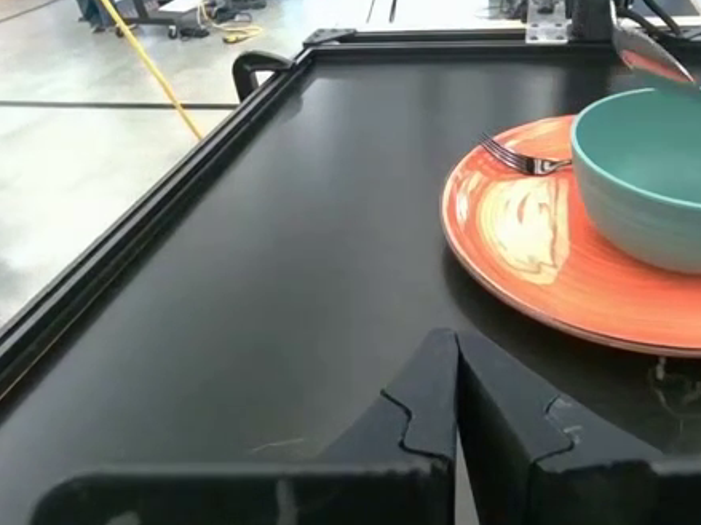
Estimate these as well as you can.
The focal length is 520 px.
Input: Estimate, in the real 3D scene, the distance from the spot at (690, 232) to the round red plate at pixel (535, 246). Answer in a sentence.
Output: The segment joining the spot at (690, 232) and the round red plate at pixel (535, 246) has a length of 4.0 inches.
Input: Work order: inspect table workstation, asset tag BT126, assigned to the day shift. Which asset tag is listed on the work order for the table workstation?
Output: The work order lists asset tag BT126.
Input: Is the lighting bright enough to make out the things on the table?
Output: Yes, the scene is well lit and the things on the table are easy to make out.
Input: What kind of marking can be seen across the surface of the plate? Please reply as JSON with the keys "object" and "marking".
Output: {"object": "plate", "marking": "streaky brushstroke-like lines"}
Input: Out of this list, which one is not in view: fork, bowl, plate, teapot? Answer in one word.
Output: Teapot
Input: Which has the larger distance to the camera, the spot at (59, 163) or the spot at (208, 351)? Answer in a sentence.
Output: Of the spot at (59, 163) and the spot at (208, 351), the one sitting further away is the spot at (59, 163).
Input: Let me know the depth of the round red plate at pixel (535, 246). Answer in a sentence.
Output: The range from the camera to the round red plate at pixel (535, 246) is 12.9 inches.
